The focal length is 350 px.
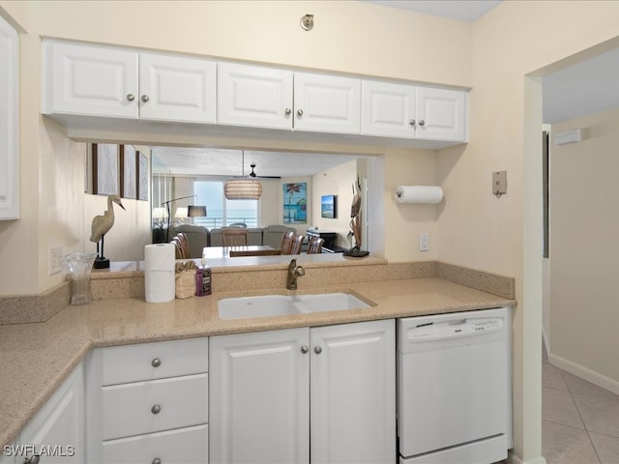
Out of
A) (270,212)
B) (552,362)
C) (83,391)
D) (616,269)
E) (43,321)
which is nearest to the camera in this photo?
(83,391)

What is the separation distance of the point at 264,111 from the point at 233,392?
1257mm

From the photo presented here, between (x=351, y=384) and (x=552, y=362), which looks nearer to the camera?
(x=351, y=384)

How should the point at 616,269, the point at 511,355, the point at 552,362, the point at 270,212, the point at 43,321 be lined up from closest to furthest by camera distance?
the point at 43,321, the point at 511,355, the point at 616,269, the point at 552,362, the point at 270,212

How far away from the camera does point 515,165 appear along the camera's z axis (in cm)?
171

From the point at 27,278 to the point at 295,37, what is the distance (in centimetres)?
162

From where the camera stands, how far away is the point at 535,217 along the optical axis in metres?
1.70

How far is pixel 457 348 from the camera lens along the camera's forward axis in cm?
164

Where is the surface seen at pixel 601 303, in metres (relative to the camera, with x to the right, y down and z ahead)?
(2.18, 0.53, 2.59)

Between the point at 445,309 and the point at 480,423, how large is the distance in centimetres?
60

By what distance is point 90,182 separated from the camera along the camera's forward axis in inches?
92.7

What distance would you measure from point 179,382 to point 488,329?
1.42 meters

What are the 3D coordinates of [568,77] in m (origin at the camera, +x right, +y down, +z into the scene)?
(1.60, -0.95, 2.14)

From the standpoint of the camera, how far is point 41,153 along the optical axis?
1.44 meters

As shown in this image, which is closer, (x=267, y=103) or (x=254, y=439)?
(x=254, y=439)

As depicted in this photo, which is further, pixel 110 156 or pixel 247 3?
pixel 110 156

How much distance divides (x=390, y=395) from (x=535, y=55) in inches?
67.6

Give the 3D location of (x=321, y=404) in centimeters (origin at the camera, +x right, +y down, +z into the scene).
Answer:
(5, 73, 146)

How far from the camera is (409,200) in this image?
7.01 feet

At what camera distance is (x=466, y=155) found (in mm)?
2037

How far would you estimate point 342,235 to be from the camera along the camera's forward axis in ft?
25.3

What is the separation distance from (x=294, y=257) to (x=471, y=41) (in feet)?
5.63

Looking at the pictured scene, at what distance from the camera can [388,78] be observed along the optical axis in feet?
6.10
